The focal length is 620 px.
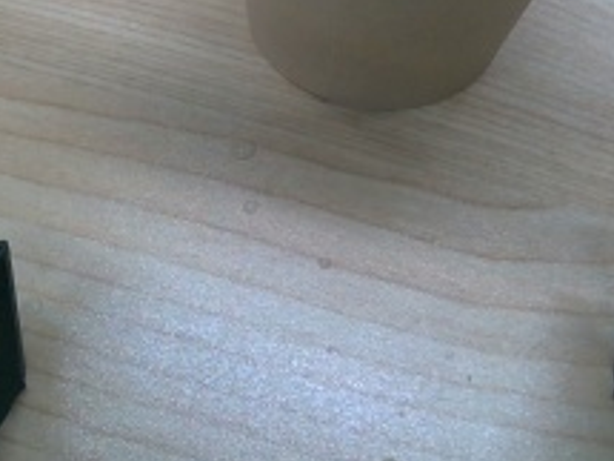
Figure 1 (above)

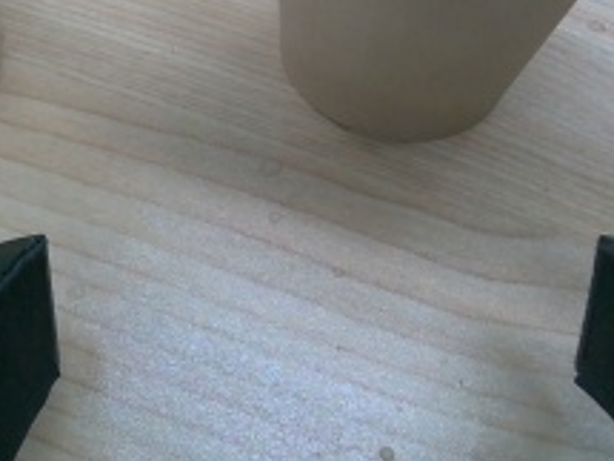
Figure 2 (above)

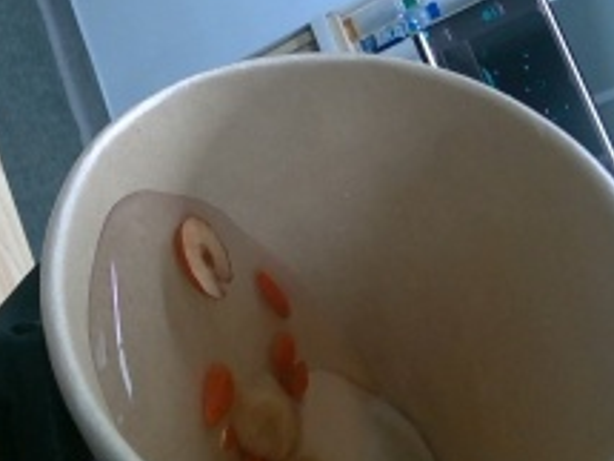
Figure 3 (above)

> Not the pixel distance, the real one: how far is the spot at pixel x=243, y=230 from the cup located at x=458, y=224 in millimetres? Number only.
38
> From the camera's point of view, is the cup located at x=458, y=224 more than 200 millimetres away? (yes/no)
no
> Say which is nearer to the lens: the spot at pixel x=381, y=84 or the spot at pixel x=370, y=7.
spot at pixel x=381, y=84
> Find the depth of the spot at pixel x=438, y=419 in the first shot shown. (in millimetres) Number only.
96
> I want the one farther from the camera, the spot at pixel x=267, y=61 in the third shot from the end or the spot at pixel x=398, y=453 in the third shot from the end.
spot at pixel x=267, y=61 in the third shot from the end
